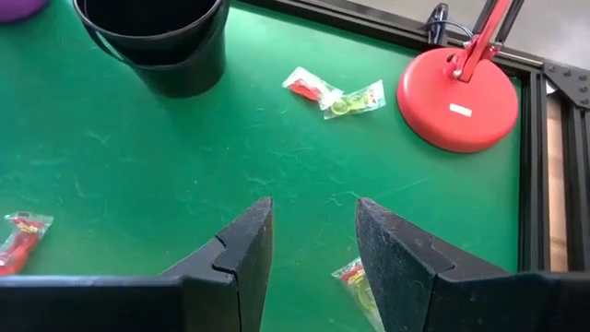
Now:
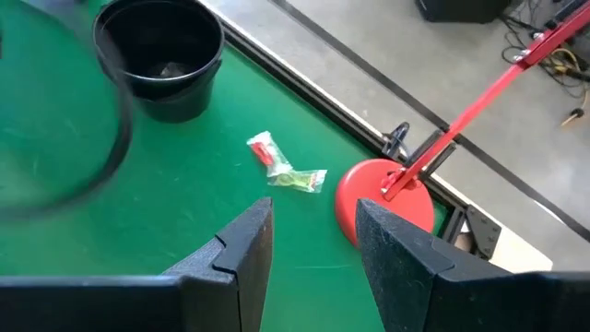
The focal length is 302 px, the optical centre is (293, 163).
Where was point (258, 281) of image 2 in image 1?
on the gripper
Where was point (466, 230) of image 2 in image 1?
[551, 90]
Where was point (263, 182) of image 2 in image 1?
[318, 119]
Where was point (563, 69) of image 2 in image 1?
out of view
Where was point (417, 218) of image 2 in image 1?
[497, 95]
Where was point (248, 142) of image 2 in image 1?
[285, 85]
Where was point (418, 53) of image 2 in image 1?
out of view
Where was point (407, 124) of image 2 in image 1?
[444, 5]
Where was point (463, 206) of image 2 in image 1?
[537, 67]
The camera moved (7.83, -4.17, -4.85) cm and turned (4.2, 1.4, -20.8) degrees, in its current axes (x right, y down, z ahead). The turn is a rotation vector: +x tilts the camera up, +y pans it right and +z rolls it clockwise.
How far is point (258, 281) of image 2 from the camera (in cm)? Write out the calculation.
In image 1: it moves with the camera, so can't triangulate
Depth by eye: about 8.0 cm
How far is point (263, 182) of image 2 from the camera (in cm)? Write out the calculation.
In image 1: (318, 119)
Lens distortion: small
With the camera's turn undone = (318, 119) rotated by (-4.2, -1.4, 20.8) degrees = (321, 151)
Disparity in x = 321 - 263 = 58 px
Pixels from centre = 321 - 293 = 28 px
Depth = (focal length * move right - pixels from centre * move ahead) / disparity = (302 * 7.83 - 28 * (-4.85)) / 58 = (2364.66 - (-135.8)) / 58 = 2500.46 / 58 = 43.1 cm
